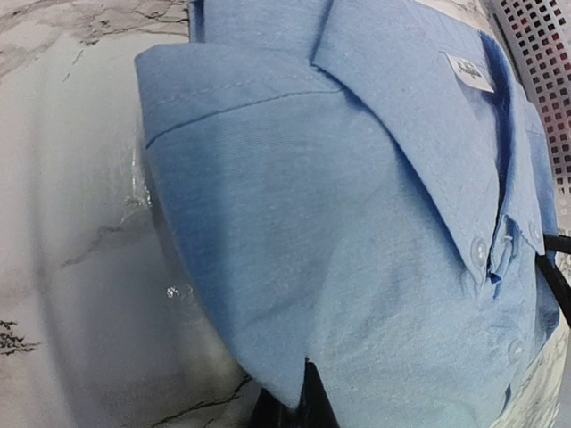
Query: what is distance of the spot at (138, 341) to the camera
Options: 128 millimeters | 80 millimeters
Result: 80 millimeters
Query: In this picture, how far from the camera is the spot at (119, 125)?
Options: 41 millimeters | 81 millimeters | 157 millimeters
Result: 81 millimeters
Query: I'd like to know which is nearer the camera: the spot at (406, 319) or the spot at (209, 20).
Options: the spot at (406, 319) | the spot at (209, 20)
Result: the spot at (209, 20)
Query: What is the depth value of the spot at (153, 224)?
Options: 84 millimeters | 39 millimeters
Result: 84 millimeters
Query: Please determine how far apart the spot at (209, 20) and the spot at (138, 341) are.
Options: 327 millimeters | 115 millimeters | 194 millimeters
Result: 115 millimeters
